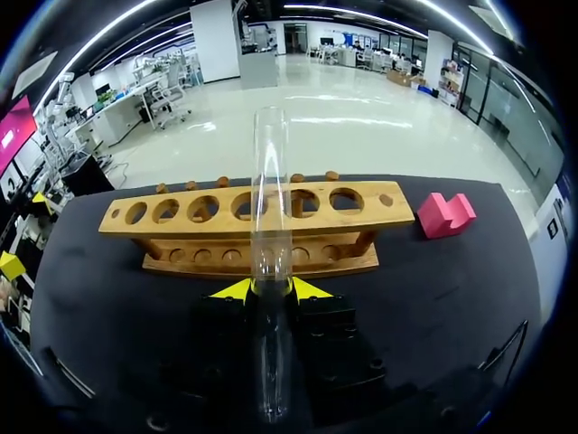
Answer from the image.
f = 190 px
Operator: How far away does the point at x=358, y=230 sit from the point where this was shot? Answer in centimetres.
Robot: roughly 10.5 cm
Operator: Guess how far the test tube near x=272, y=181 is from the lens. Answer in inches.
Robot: roughly 3.8 in
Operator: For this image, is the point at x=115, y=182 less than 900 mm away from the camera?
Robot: no
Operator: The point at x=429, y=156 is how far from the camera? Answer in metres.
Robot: roughly 1.636 m
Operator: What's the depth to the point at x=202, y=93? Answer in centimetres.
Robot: roughly 323.8 cm
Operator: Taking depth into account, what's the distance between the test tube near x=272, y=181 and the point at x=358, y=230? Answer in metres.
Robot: roughly 0.057 m
